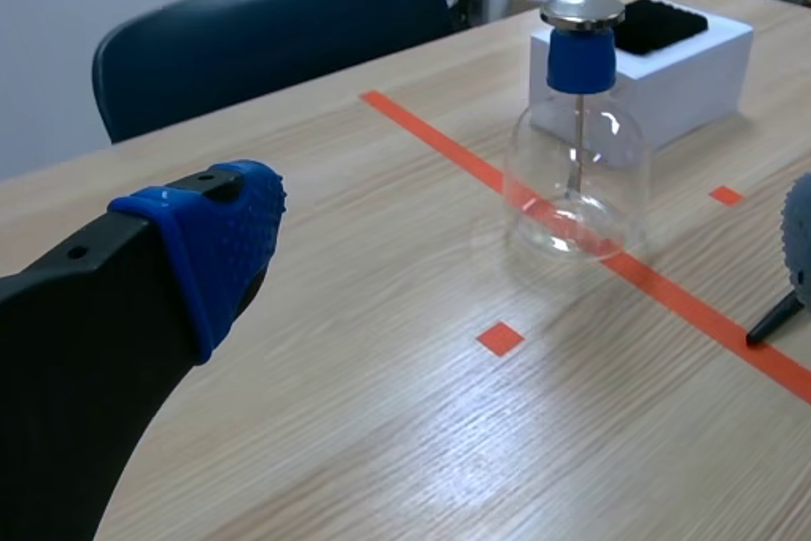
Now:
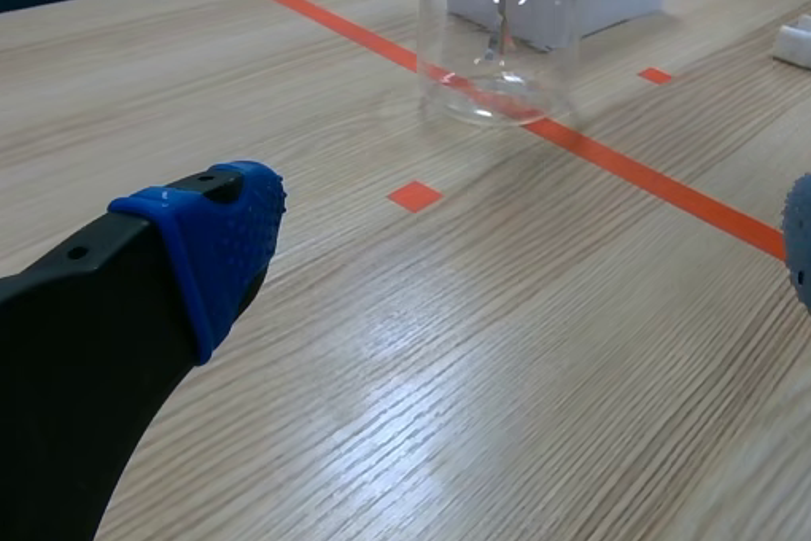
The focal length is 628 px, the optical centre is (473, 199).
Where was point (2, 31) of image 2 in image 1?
[158, 151]
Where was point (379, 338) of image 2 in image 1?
[469, 487]
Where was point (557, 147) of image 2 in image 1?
[628, 283]
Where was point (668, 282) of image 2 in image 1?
[722, 440]
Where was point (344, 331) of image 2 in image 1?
[441, 479]
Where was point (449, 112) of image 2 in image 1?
[531, 245]
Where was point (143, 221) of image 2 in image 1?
on the gripper
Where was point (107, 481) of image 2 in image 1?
on the gripper
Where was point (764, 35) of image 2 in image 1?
out of view
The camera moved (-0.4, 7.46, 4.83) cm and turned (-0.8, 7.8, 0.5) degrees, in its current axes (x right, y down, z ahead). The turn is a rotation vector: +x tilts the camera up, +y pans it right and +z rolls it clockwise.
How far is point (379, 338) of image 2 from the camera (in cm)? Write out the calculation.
In image 1: (469, 487)
Lens distortion: small
Corrected for the turn = (469, 487) rotated by (0.8, -7.8, -0.5) degrees = (386, 480)
Shift in y = 480 - 338 = 142 px
Pixels from centre = 480 - 199 = 281 px
Depth = (focal length · move down - pixels from centre · move ahead) / shift = (628 · 7.46 - 281 · 4.83) / 142 = (4684.88 - 1357.23) / 142 = 3327.65 / 142 = 23.4 cm
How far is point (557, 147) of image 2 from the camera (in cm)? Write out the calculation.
In image 1: (628, 283)
Lens distortion: small
Corrected for the turn = (628, 283) rotated by (0.8, -7.8, -0.5) degrees = (540, 271)
Shift in y = 271 - 147 = 124 px
Pixels from centre = 271 - 199 = 72 px
Depth = (focal length · move down - pixels from centre · move ahead) / shift = (628 · 7.46 - 72 · 4.83) / 124 = (4684.88 - 347.76) / 124 = 4337.12 / 124 = 35.0 cm
